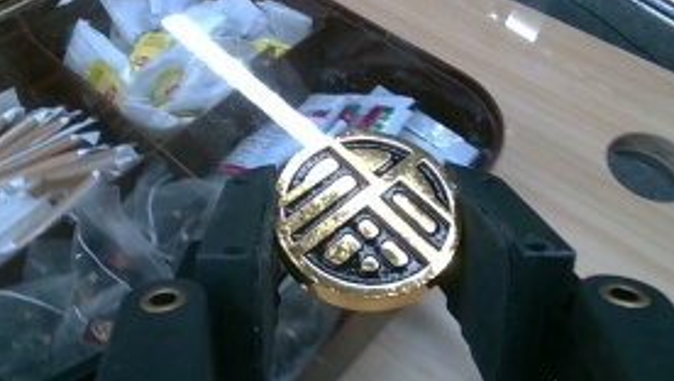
Of the spot at (208, 10) and the spot at (247, 335), which is a longer way from the camera? Answer: the spot at (208, 10)
Of the spot at (484, 79) and the spot at (94, 37), which is a longer way from the camera? Answer: the spot at (484, 79)
Of the spot at (601, 106) and the spot at (457, 74), which is a longer way from the camera? Answer: the spot at (601, 106)
Give the depth of the spot at (216, 94) relative to the camera. Answer: 27.2 cm
Say how far the spot at (208, 10) is from the spot at (94, 37). Answer: 6.8 cm
Distance of the spot at (247, 335) relative to the spot at (457, 74)? Answer: 22.0 cm
Find the real distance, not the image one, between the spot at (484, 79) and the spot at (216, 94). Answer: 17.9 cm
